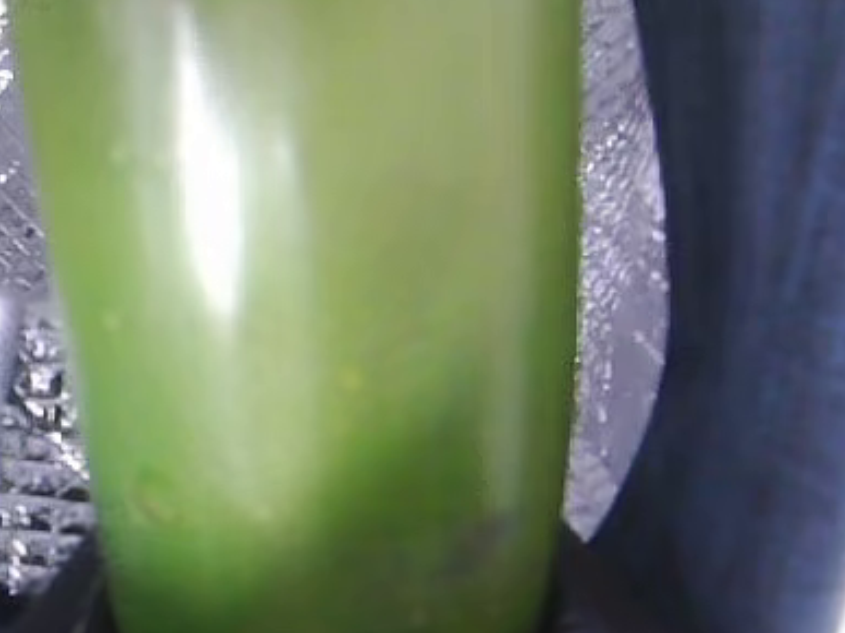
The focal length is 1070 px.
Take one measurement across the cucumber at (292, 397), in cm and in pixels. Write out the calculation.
True span ≈ 4.1 cm
Endpoints: (81, 397), (570, 397)
Span in the image = 570 − 81 = 489 px
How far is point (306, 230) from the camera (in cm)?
7.4
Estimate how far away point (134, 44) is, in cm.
7.1
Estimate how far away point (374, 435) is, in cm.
8.1
